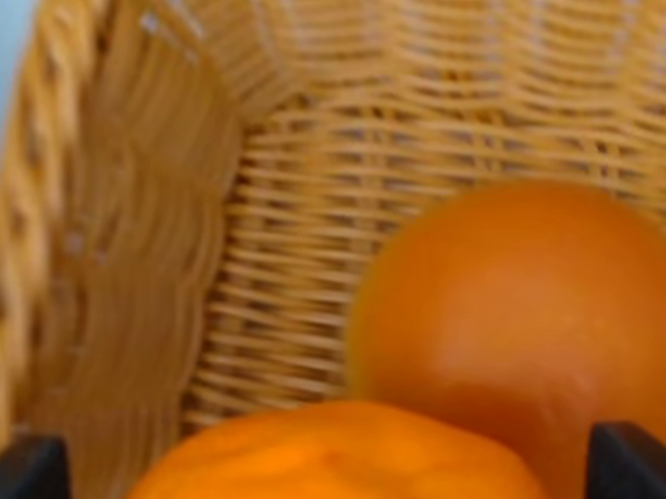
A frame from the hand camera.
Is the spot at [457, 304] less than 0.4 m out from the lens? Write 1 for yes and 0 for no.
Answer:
1
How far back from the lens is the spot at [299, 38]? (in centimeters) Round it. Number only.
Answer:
20
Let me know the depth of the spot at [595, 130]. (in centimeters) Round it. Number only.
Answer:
21
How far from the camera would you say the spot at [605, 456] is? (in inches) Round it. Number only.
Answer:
5
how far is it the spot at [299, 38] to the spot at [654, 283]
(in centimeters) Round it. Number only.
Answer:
9
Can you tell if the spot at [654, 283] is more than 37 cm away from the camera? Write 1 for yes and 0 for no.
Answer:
0
